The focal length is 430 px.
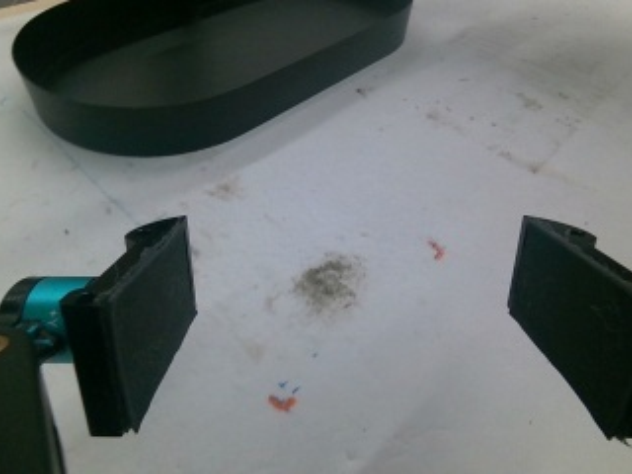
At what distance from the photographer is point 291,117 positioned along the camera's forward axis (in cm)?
26.2

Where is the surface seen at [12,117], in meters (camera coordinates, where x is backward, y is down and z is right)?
(-0.244, -0.069, -0.175)

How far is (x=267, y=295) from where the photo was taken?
0.177 meters

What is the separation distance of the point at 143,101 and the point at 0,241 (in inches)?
4.68

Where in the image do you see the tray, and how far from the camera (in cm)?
(93, 127), 21.5 cm

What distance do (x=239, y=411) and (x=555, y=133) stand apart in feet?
0.824

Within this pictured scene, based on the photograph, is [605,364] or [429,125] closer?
[605,364]

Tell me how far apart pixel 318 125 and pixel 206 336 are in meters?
0.149

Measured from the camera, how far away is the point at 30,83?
21.6 cm

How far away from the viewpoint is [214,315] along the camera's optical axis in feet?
0.556

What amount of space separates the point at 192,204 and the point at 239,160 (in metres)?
0.039

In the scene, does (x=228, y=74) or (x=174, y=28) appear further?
(x=174, y=28)

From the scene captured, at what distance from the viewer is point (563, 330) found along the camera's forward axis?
0.284ft

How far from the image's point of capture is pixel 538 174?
0.794 feet

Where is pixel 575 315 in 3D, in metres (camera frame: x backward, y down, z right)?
(-0.083, 0.015, 0.051)

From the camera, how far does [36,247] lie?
18.5cm

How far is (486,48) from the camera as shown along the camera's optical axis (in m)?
0.345

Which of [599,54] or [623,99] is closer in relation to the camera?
[623,99]
